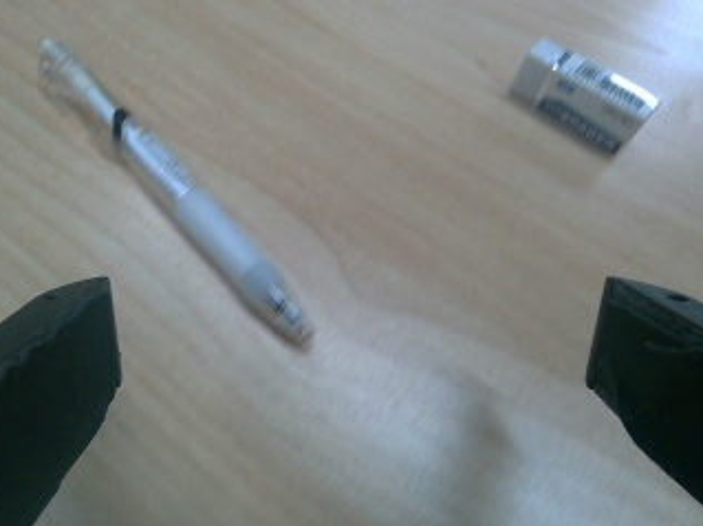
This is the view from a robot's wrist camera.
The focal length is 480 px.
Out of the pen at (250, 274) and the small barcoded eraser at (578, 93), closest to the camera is the pen.
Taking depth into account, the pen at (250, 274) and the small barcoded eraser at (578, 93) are 12.4 cm apart.
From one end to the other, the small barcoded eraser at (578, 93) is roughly 4.2 cm.
